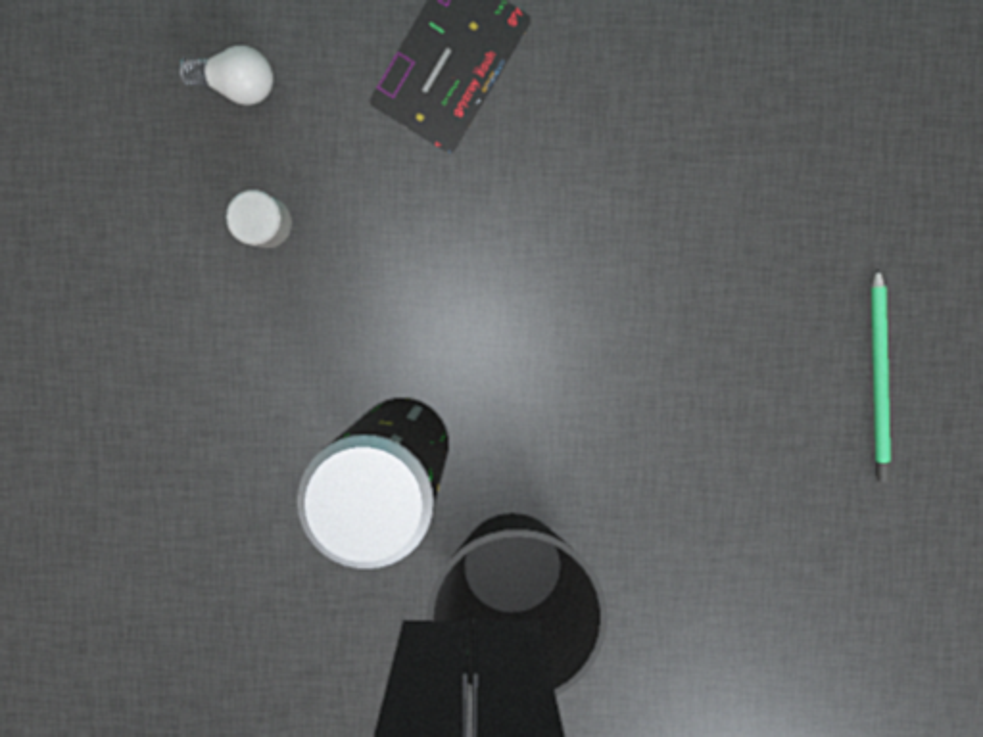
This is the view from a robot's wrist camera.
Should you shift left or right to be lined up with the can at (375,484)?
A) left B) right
A)
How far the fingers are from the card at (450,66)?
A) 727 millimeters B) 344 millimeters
B)
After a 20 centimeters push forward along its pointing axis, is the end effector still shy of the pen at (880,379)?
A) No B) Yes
B)
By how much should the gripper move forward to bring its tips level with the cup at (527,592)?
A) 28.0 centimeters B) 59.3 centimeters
A)
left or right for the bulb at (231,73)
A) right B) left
B)
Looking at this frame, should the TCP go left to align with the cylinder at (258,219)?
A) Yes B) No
A)
